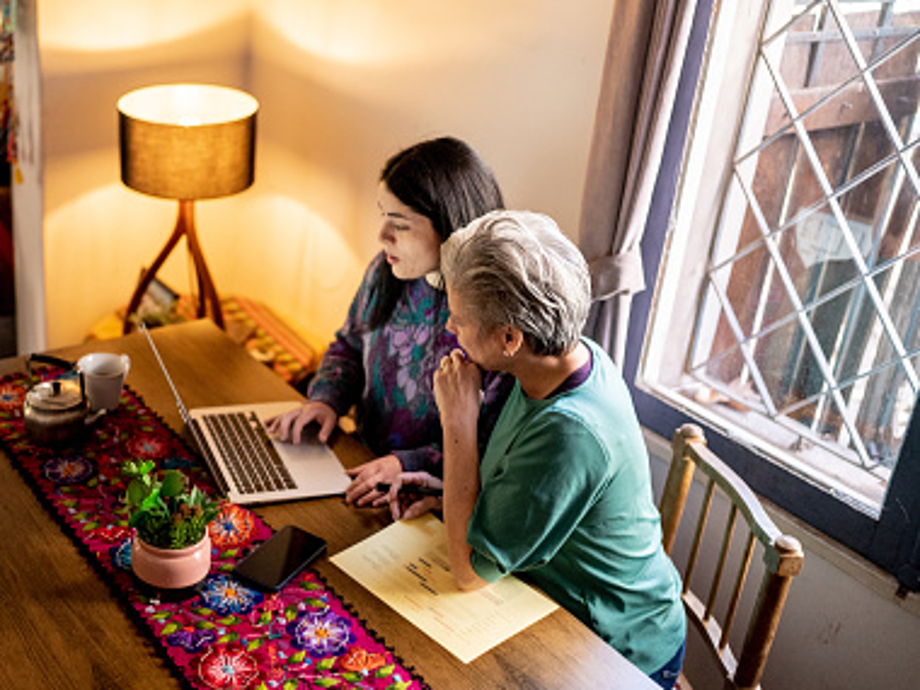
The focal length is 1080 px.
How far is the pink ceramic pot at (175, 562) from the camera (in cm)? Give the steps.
Edge pixels: (130, 561), (211, 561)
Actual size ≈ 12.0 cm
Size in the image = 211 - 130 = 81 px
Depth = focal length * actual size / size in the image = 1080 * 12.0 / 81 = 160.0 cm
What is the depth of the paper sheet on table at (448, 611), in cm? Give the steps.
Edge pixels: (329, 559), (557, 608)
Actual size ≈ 35.8 cm
Size in the image = sqrt((557 - 329)^2 + (608 - 559)^2) = 233 px
Depth = focal length * actual size / size in the image = 1080 * 35.8 / 233 = 165.9 cm
